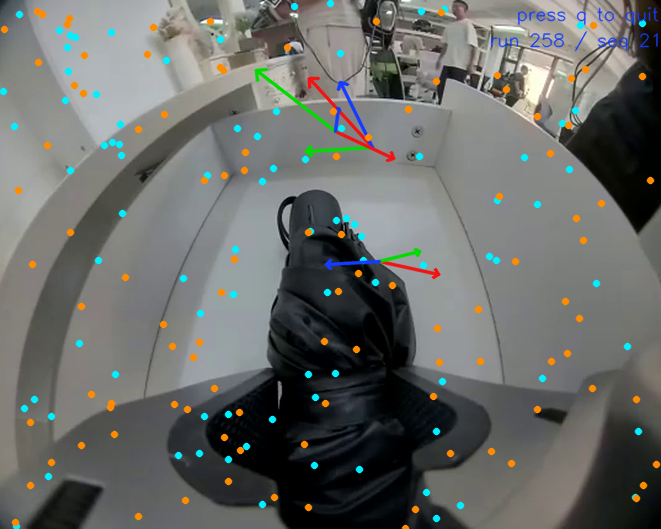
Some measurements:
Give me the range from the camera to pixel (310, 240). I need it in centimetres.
Approx. 10.4 cm
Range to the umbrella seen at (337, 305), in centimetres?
Approx. 8.9 cm
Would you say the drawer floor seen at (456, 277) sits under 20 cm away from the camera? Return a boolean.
True
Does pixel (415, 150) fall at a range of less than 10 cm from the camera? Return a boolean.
False
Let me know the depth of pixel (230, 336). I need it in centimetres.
Approx. 12.9 cm
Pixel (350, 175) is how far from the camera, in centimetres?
Approx. 21.7 cm
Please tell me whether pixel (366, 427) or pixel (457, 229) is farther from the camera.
Pixel (457, 229)
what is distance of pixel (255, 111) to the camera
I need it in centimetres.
Approx. 17.1 cm
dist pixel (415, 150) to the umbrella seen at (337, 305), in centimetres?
Approx. 22.3 cm
